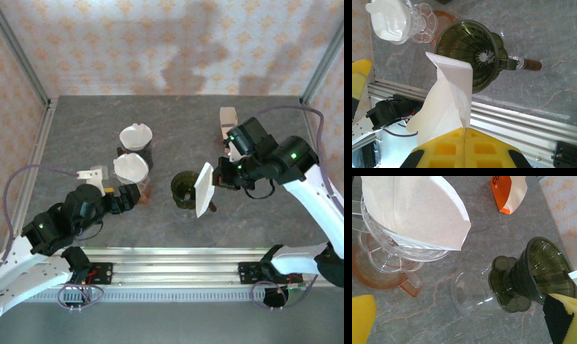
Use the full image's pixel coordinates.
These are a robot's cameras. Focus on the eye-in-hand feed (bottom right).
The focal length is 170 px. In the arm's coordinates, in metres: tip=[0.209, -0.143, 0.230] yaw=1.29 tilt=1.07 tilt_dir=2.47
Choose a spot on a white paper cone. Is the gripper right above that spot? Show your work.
White paper cone: at (413, 207)
Spot straight below the gripper: (378, 321)
Gap right in the picture ≈ -0.020 m (as if seen from straight overhead; perspective puts the point's pixel right of the landing spot)
Gap up in the picture ≈ 0.091 m
Picture right, in the arm's axes = (cos(yaw), sin(yaw)) = (cos(1.29), sin(1.29)) = (0.277, 0.961)
Picture up, in the arm's axes = (-sin(yaw), cos(yaw)) = (-0.961, 0.277)
Move = gap right · picture right + gap up · picture up = -0.020 · (0.277, 0.961) + 0.091 · (-0.961, 0.277) = (-0.093, 0.006) m
Goal = tip + move = (0.209, -0.143) + (-0.093, 0.006) = (0.116, -0.137) m
Length of the move = √((-0.093)² + 0.006²) = 0.093 m
Lined up (within 0.02 m)? 0.093 ≥ 0.02, so no
